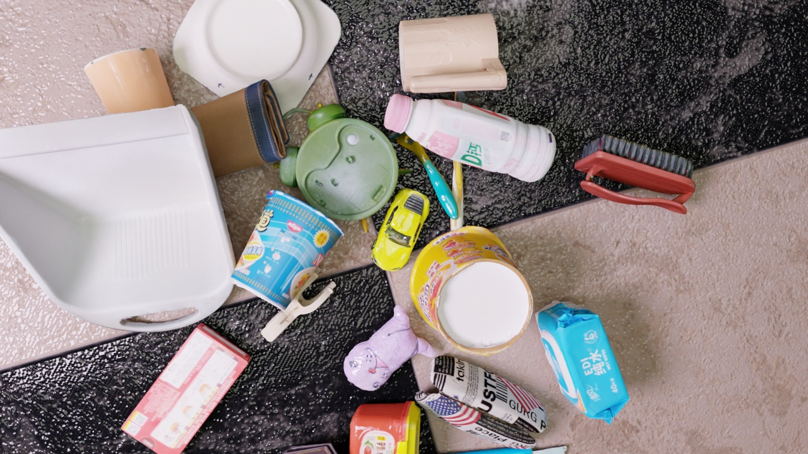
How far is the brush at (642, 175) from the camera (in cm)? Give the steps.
Edge pixels: (578, 159), (693, 193)
Physical span parallel to the image plane ~ 14.7 cm
Apparent span = sqrt((693 - 578)**2 + (193 - 159)**2) = 120 px
Focal length ~ 580 px
Depth = focal length * physical span / apparent span = 580 * 14.7 / 120 = 71.0 cm
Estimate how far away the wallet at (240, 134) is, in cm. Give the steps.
Edge pixels: (205, 143), (282, 116)
Physical span parallel to the image plane ~ 9.3 cm
Apparent span = sqrt((282 - 205)**2 + (143 - 116)**2) = 82 px
Depth = focal length * physical span / apparent span = 580 * 9.3 / 82 = 65.8 cm
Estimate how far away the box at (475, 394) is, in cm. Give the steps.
Edge pixels: (431, 375), (545, 429)
Physical span parallel to the image plane ~ 15.7 cm
Apparent span = sqrt((545 - 431)**2 + (429 - 375)**2) = 126 px
Depth = focal length * physical span / apparent span = 580 * 15.7 / 126 = 72.3 cm
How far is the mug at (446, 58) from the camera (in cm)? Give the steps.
Edge pixels: (400, 70), (505, 70)
Physical span parallel to the image plane ~ 11.9 cm
Apparent span = 505 - 400 = 105 px
Depth = focal length * physical span / apparent span = 580 * 11.9 / 105 = 65.7 cm
